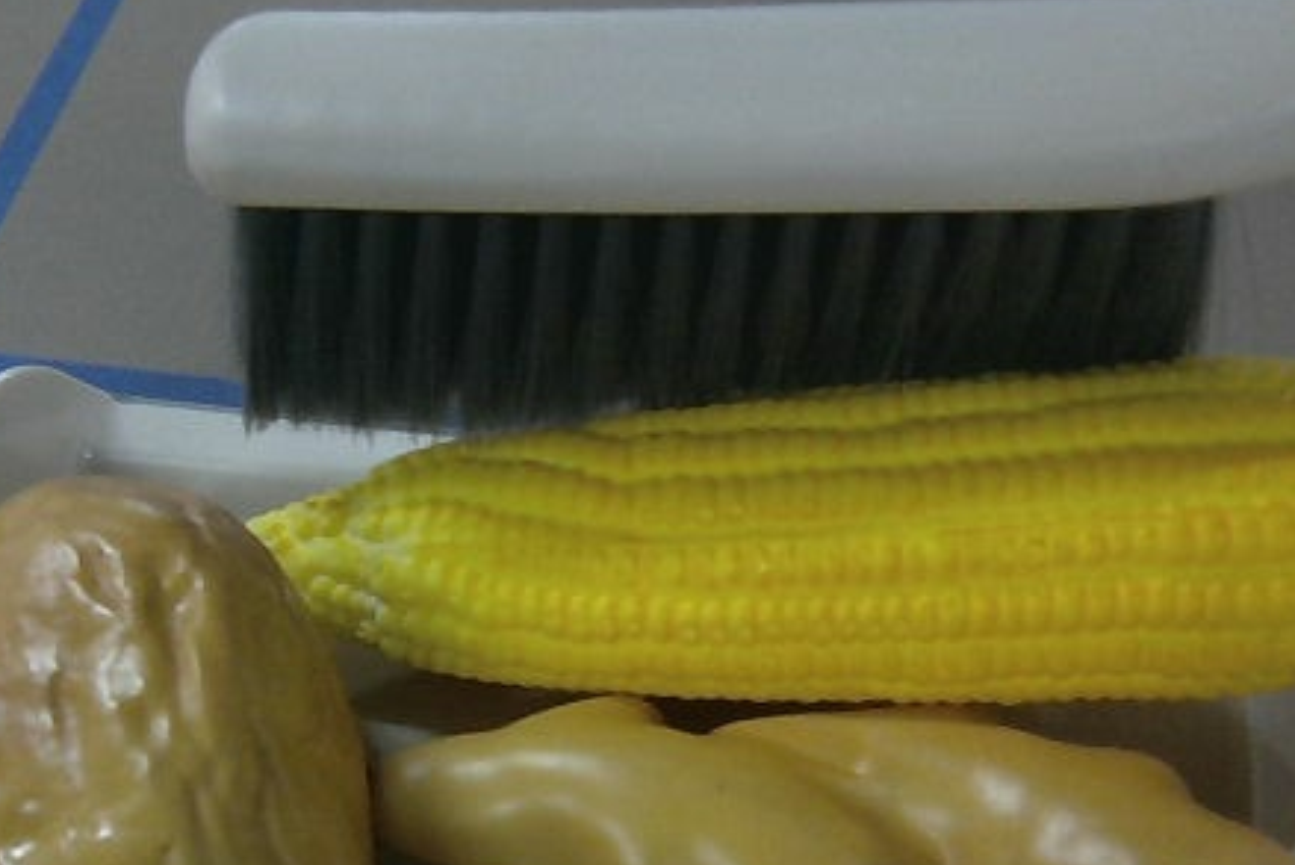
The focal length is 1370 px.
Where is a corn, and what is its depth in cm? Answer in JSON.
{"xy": [1205, 529], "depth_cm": 18.5}
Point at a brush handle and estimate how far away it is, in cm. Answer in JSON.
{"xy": [1119, 95], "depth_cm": 15.8}
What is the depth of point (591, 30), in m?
0.165
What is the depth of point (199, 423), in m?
0.264
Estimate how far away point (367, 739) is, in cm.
22.8
